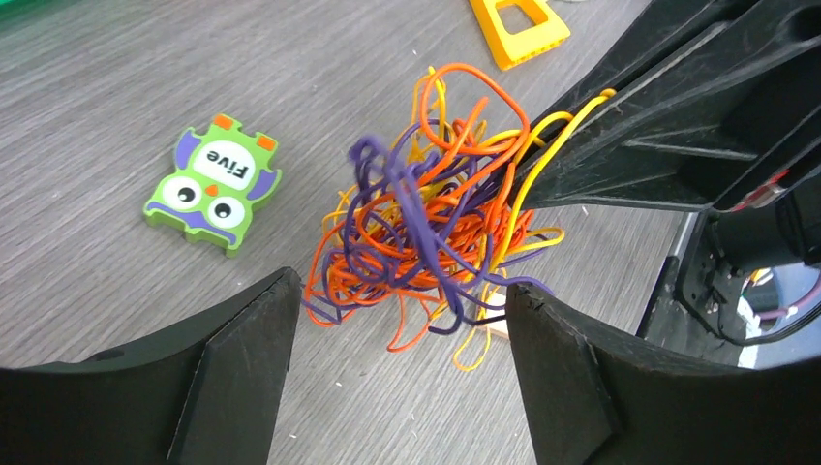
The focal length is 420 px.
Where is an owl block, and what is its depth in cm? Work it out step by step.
Location: (206, 199)
Edges: (187, 239), (244, 132)
Span in the image = sqrt((244 - 187)^2 + (239 - 132)^2) = 121 px
Actual span: about 6.6 cm
Distance from the camera = focal length * actual span / span in the image = 420 * 6.6 / 121 = 22.9 cm
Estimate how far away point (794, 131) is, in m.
0.122
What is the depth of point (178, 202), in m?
0.210
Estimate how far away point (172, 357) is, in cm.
7.2
